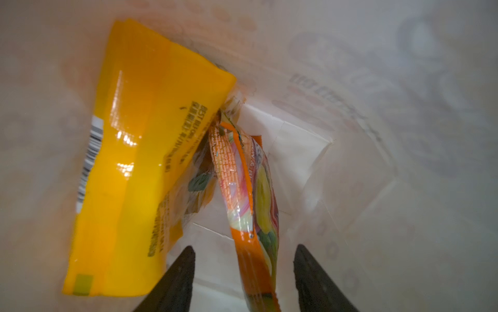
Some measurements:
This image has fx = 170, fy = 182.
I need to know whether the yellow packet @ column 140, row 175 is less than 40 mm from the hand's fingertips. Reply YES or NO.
NO
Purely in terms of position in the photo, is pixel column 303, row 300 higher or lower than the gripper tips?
lower
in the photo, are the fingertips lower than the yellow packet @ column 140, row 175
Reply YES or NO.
YES
